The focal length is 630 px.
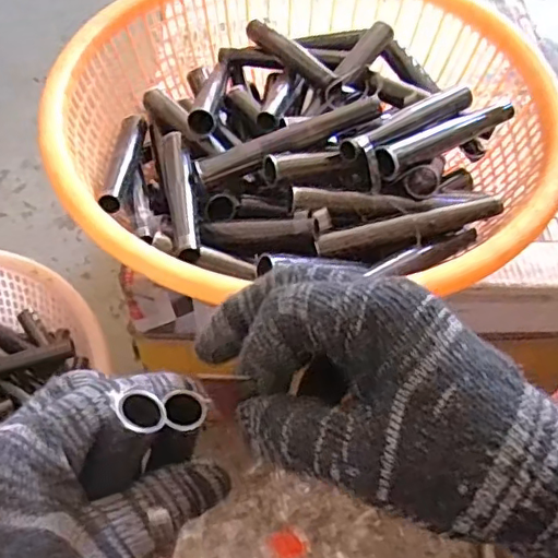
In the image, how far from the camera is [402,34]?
0.62 metres

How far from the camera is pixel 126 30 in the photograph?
562 mm

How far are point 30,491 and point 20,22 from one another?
1.18 meters

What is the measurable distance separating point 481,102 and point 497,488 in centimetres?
46.5

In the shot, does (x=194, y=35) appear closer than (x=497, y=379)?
No

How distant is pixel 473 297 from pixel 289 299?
37.8 centimetres

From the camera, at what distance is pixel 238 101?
55.6cm

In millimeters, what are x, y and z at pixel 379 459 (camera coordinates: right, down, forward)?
(32, 58, 205)

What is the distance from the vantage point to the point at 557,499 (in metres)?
0.20

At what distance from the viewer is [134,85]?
58.6 cm

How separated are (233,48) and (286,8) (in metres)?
0.07

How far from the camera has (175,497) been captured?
238 millimetres

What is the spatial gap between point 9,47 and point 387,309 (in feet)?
3.72

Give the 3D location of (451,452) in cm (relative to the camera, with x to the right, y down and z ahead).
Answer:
(5.3, 5.4, 19.9)

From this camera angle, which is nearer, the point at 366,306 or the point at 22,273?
the point at 366,306

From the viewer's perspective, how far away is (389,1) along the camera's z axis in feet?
2.00

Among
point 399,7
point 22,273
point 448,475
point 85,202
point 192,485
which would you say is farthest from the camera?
point 22,273

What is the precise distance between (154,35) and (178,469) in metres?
0.47

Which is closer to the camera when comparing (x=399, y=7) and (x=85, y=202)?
(x=85, y=202)

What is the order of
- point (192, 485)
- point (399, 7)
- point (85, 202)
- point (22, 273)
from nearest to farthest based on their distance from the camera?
point (192, 485) → point (85, 202) → point (399, 7) → point (22, 273)

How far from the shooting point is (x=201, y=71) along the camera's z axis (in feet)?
2.02

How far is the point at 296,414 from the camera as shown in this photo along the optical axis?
0.725 ft

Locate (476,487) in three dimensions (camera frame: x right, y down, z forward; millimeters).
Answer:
(60, 64, 197)
